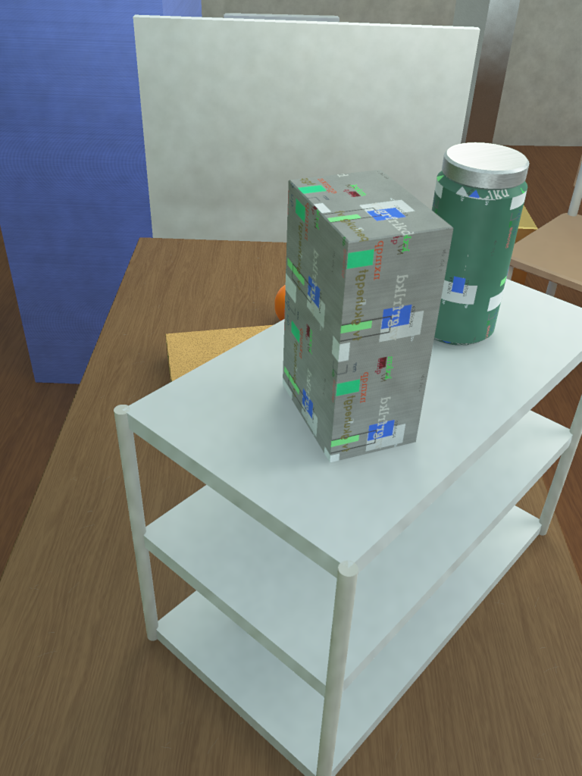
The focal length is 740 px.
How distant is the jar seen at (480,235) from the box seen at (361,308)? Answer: 176 mm
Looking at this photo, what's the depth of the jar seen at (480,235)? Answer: 561 mm
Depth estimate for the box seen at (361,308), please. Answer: 437 mm
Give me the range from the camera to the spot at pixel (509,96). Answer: 4011 mm
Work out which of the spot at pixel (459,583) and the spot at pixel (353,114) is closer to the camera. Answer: the spot at pixel (459,583)
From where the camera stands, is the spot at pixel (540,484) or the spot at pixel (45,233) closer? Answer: the spot at pixel (540,484)
